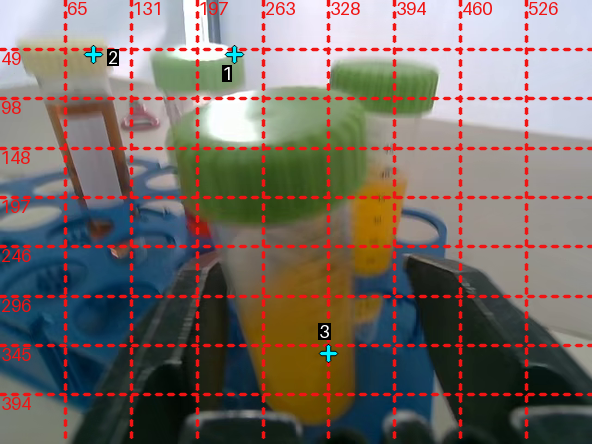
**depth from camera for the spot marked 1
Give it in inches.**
Approximately 5.4 inches

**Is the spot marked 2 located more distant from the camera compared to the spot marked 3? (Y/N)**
Y

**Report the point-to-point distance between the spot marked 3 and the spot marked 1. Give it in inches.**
Approximately 4.4 inches

